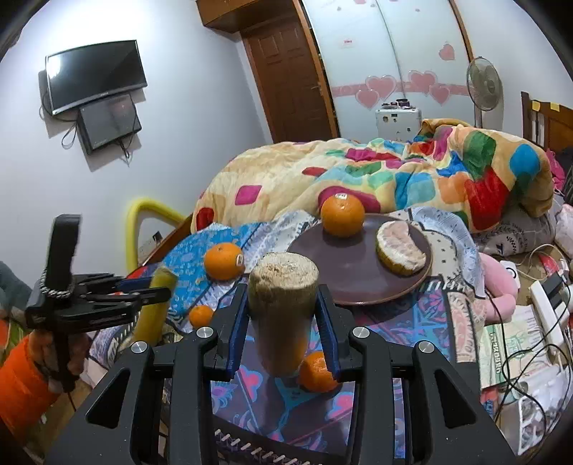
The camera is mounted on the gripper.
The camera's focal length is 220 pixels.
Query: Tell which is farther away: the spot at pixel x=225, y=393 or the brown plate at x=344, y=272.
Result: The brown plate at x=344, y=272
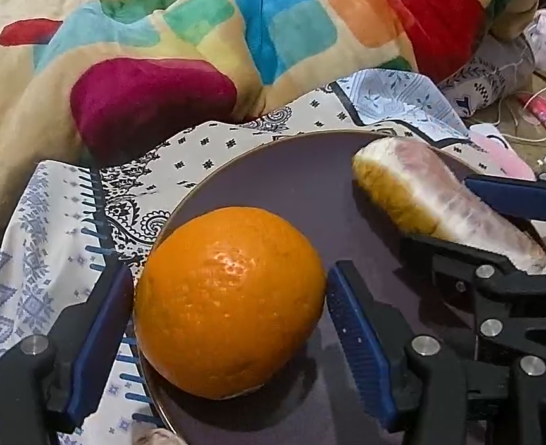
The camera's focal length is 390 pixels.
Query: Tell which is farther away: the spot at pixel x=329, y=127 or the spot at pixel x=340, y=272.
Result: The spot at pixel x=329, y=127
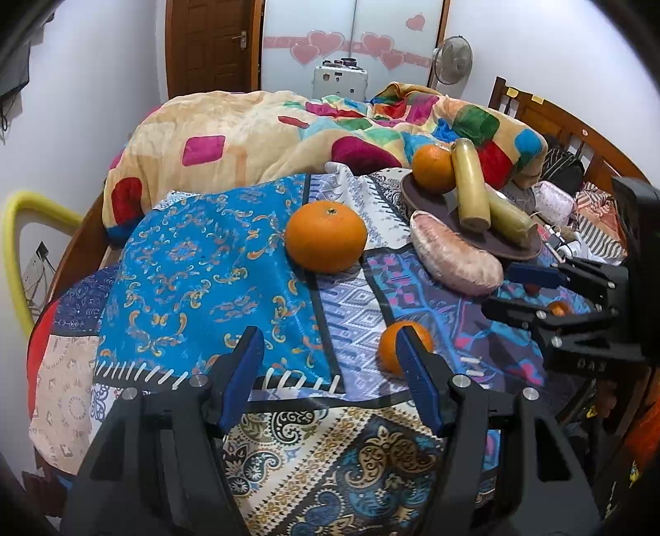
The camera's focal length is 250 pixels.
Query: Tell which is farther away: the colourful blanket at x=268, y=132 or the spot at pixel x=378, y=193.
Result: The colourful blanket at x=268, y=132
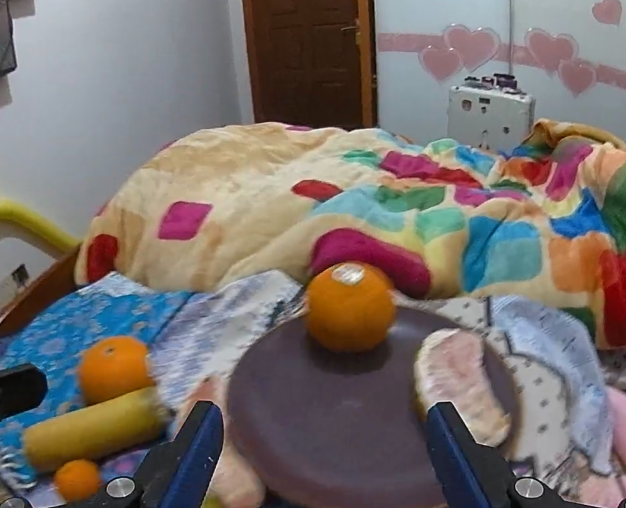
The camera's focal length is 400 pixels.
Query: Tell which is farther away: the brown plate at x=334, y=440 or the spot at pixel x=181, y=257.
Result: The spot at pixel x=181, y=257
